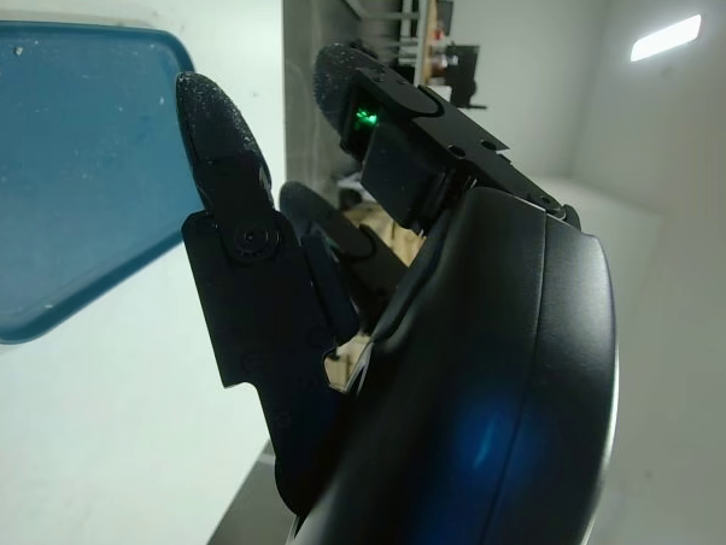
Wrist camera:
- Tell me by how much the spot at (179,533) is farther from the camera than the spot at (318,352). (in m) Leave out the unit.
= 0.332
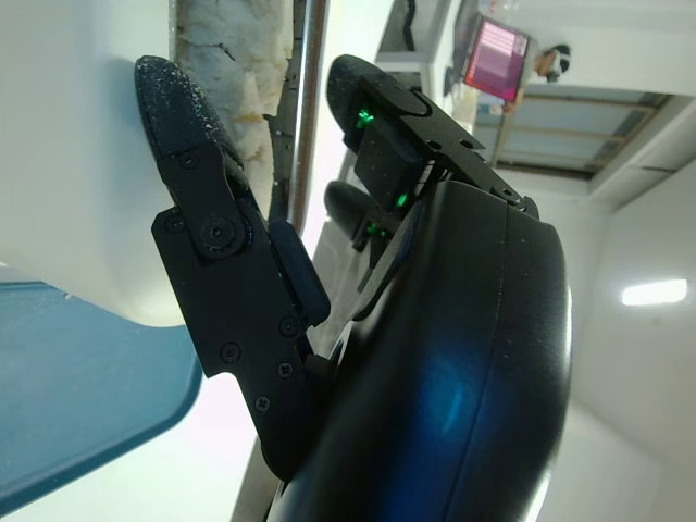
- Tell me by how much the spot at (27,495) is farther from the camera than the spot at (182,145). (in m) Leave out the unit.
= 0.152
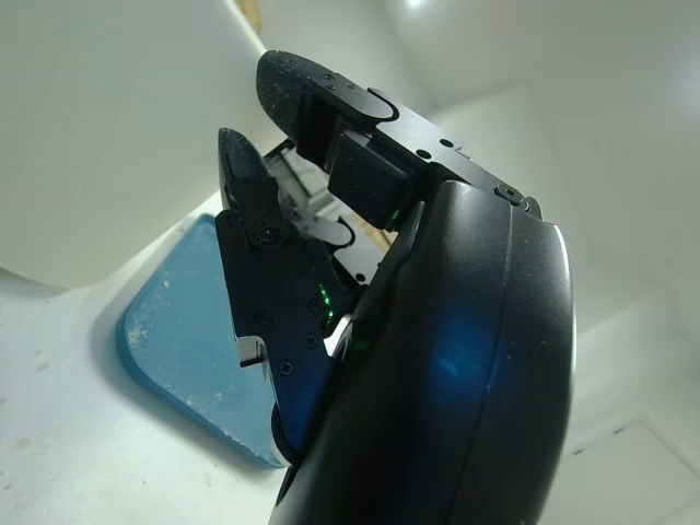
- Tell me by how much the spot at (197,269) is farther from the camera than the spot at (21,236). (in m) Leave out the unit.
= 0.124
